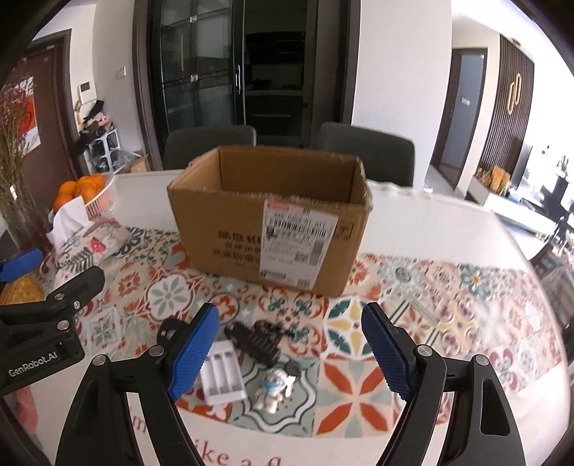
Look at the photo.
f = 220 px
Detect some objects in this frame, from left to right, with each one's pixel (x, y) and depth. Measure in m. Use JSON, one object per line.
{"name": "brown cardboard box", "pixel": [140, 165], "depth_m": 1.416}
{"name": "black round object", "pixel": [170, 326], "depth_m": 0.236}
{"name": "dark gray chair", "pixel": [182, 146], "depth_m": 0.651}
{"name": "black plastic toy", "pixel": [257, 344], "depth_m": 0.229}
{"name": "black plastic toy", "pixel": [274, 332], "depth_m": 0.253}
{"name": "white toy figurine", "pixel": [276, 380], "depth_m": 0.201}
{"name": "black round object", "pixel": [292, 367], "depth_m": 0.226}
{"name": "brown cardboard box", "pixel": [295, 218], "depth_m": 0.221}
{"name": "dark gray chair", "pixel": [385, 157], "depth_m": 0.683}

